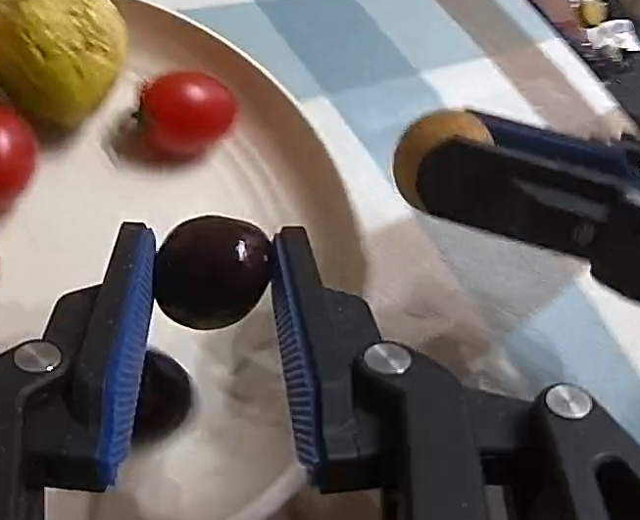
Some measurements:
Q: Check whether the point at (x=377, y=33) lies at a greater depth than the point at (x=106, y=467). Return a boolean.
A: True
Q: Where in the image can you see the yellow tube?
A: There isn't a yellow tube in this view.
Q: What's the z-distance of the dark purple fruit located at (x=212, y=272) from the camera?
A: Roughly 129 mm
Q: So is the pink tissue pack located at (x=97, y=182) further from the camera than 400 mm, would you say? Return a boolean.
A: The camera can't see the pink tissue pack from here.
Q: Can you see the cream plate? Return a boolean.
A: True
